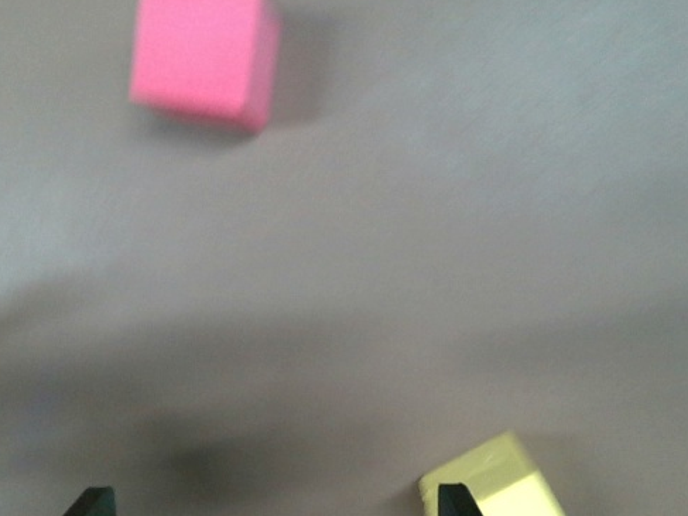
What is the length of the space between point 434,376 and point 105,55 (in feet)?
0.941

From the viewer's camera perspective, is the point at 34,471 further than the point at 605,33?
Yes

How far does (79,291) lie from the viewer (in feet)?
1.152

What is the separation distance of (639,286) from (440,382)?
0.428ft

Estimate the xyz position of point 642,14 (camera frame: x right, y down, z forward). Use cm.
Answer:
(16.5, -13.5, 31.9)

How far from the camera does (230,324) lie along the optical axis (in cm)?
34.7

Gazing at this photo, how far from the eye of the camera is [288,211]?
13.37 inches

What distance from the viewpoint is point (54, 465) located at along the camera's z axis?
36.2 centimetres

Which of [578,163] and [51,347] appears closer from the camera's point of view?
[578,163]

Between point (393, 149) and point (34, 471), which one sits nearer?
point (393, 149)

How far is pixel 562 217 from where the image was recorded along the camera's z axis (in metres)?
0.330

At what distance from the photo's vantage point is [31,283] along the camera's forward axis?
35.3 centimetres

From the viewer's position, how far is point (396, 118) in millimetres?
332

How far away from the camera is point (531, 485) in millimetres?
282

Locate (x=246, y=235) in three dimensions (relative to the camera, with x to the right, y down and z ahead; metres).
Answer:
(-0.061, -0.014, 0.342)

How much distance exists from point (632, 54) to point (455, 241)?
141mm

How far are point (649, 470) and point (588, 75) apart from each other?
0.790 ft

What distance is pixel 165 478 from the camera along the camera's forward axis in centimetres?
35.7

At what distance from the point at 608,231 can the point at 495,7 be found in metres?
0.144

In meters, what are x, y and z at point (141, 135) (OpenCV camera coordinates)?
(-0.127, -0.077, 0.341)

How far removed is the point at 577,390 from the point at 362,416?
0.436ft
